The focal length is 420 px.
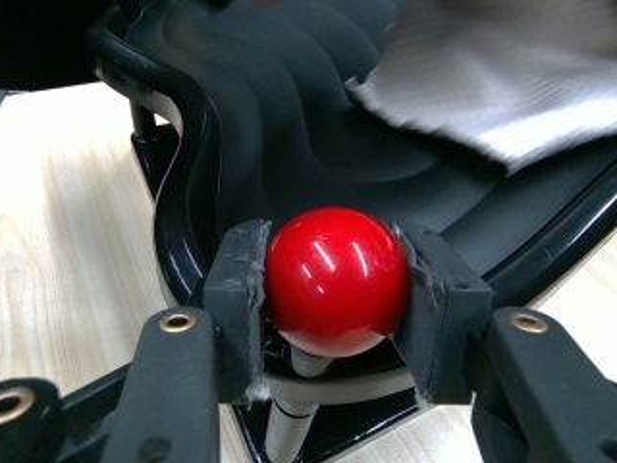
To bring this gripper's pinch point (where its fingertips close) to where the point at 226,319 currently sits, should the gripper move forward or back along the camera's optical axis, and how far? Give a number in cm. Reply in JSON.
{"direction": "back", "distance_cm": 4.0}

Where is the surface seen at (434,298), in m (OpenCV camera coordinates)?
(0.022, 0.012, 0.076)

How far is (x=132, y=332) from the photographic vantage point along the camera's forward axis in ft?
0.729

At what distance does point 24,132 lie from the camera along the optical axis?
32.2 cm

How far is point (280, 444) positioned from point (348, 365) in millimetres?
66

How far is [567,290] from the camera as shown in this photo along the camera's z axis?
286mm

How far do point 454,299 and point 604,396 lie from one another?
24mm

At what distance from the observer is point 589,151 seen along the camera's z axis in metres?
0.143

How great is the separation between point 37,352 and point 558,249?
0.233 meters

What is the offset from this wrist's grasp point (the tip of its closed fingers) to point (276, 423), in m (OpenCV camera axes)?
(-0.014, 0.054, 0.018)

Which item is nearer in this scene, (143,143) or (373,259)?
(373,259)

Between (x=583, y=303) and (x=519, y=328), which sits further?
(x=583, y=303)

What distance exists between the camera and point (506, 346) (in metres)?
0.063

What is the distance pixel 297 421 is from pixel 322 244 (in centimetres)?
6.7

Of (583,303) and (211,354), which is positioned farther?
(583,303)

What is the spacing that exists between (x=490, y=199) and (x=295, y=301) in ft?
0.312

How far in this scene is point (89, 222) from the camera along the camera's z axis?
0.270 metres

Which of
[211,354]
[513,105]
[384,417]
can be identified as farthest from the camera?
[384,417]

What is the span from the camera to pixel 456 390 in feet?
0.250

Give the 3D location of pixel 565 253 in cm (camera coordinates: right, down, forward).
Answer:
(7.2, 0.6, 12.0)

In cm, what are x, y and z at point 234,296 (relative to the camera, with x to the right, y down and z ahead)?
(-1.3, 1.1, 7.2)

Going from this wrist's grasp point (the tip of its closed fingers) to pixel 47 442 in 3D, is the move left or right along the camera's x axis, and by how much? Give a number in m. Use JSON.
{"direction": "left", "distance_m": 0.037}

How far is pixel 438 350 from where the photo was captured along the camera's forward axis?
0.243 ft

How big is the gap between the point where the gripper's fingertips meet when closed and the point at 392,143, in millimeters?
82

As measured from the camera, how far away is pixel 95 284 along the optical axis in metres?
0.239

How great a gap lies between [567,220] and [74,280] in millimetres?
243

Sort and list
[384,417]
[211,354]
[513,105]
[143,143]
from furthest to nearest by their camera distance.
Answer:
[143,143] → [384,417] → [513,105] → [211,354]
